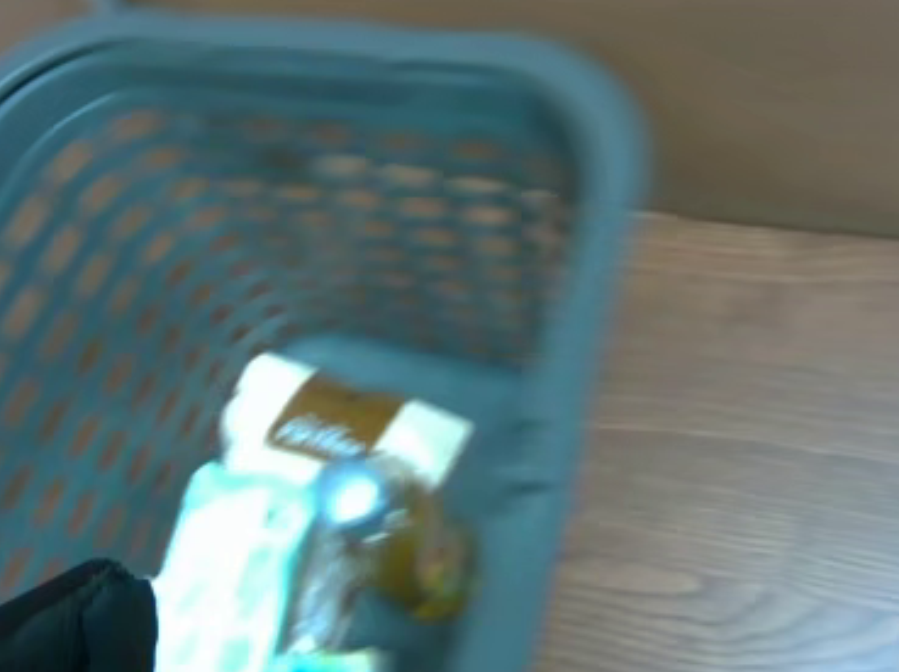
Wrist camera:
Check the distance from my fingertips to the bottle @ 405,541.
About 282 millimetres.
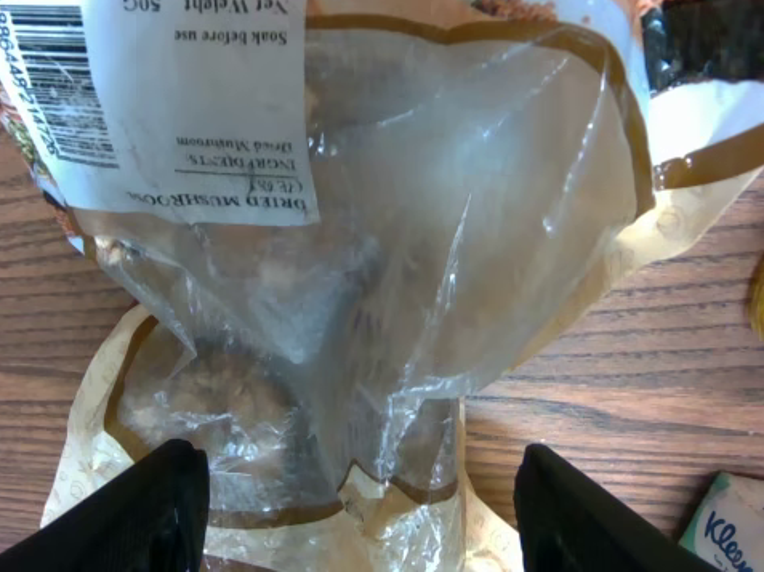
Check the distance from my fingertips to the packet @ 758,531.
About 119 millimetres.
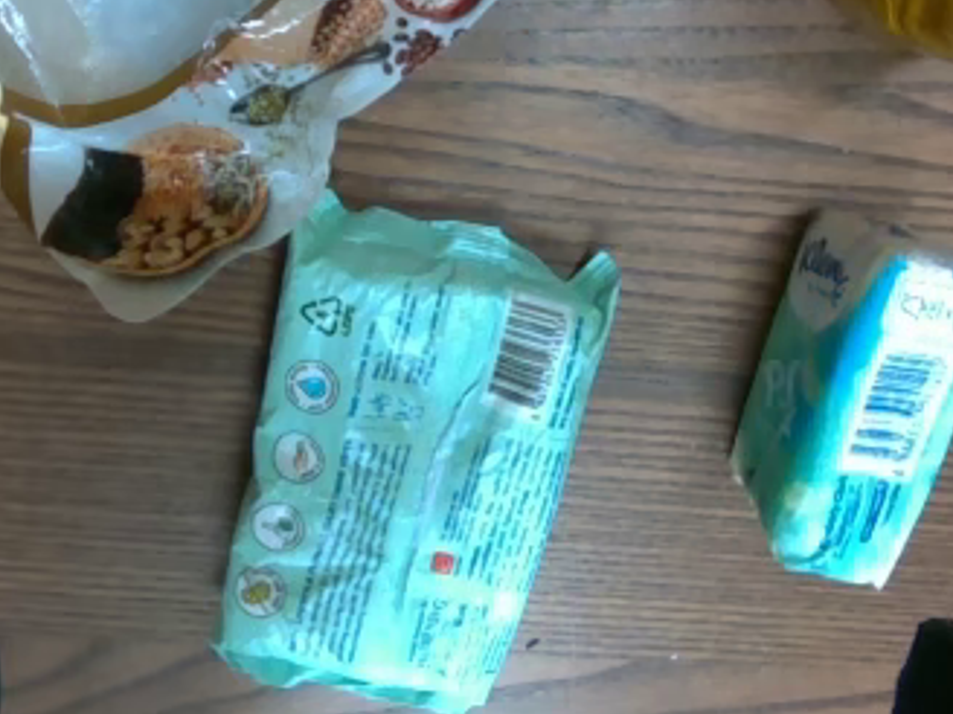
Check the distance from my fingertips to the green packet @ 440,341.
About 126 millimetres.
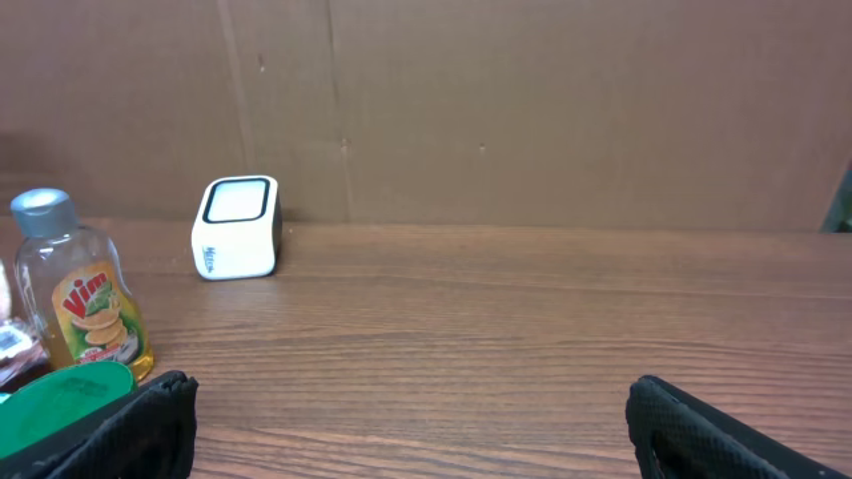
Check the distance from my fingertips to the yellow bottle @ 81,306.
About 323 millimetres.
